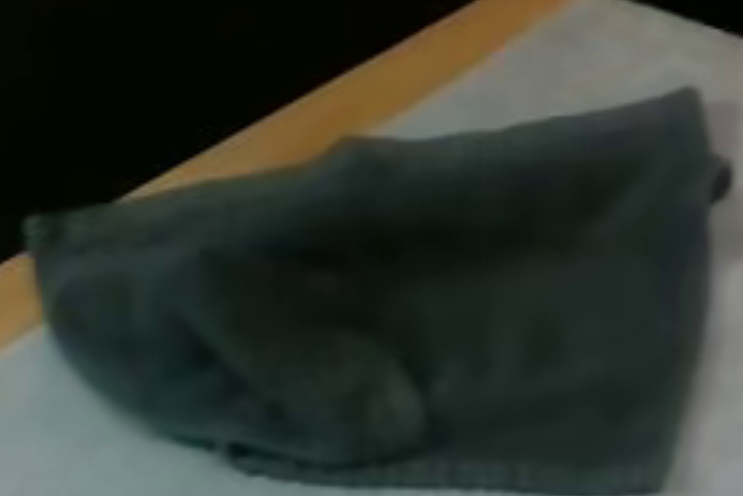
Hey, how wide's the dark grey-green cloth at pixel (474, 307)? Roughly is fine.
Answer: approximately 225mm
